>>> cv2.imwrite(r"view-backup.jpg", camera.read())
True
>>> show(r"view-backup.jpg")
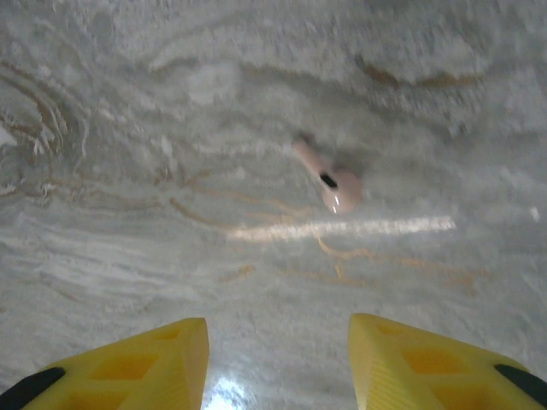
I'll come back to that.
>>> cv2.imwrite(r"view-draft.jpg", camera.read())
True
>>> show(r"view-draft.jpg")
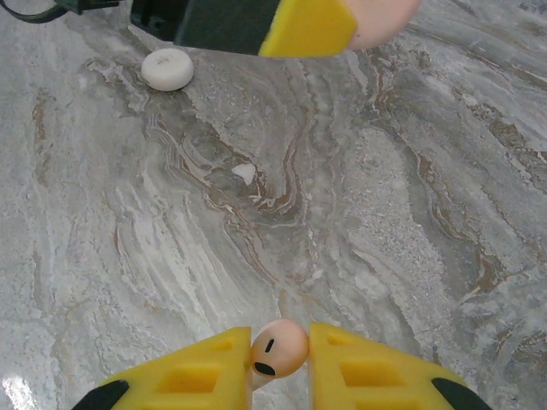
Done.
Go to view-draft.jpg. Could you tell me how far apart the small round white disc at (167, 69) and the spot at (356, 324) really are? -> Approx. 27.9 cm
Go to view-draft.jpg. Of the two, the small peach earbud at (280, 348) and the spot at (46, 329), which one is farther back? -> The spot at (46, 329)
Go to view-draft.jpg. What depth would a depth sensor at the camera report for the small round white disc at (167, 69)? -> Approx. 33.4 cm
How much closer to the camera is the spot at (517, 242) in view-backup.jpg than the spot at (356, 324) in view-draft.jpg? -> 10.8 cm
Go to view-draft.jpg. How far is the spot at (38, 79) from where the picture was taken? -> Approx. 35.6 cm
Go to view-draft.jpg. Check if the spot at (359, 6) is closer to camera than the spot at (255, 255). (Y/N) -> Y
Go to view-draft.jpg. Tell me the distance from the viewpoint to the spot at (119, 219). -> Approx. 27.2 cm
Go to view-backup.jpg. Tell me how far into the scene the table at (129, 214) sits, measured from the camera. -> Approx. 17.5 cm
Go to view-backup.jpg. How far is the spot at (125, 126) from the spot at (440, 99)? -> Approx. 12.9 cm
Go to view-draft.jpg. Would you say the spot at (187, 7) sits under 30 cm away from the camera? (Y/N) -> Y
